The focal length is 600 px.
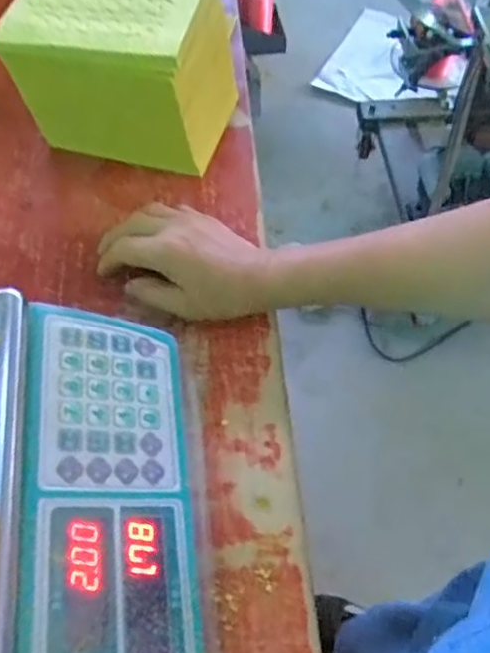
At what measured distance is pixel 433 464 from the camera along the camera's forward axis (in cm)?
125.0

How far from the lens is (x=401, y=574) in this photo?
1.206 metres

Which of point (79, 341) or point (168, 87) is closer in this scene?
point (79, 341)

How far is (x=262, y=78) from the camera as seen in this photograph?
187.1 centimetres

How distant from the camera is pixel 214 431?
43.2 cm

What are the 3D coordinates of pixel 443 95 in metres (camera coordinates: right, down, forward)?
(0.536, -0.624, 1.607)

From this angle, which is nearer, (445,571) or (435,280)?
(435,280)

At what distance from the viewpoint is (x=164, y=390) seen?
1.335 feet

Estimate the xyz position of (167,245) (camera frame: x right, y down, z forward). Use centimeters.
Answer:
(-5.8, -6.1, 44.4)

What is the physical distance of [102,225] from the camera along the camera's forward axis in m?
0.529

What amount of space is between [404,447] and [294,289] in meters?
0.919

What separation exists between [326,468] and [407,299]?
897mm

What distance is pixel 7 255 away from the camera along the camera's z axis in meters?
0.519

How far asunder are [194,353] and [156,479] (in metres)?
0.121

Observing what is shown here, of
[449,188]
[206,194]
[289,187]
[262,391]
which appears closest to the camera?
[262,391]

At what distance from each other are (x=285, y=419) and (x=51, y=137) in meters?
0.353

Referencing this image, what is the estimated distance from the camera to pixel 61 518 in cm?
33.3

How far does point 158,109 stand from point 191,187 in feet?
0.255

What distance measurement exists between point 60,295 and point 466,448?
1007 millimetres

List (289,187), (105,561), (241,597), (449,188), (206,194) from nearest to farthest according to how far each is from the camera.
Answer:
(105,561), (241,597), (206,194), (449,188), (289,187)

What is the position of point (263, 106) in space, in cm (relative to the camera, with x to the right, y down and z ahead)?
(6.0, -69.7, 188.8)

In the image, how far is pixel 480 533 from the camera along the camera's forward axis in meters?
1.224
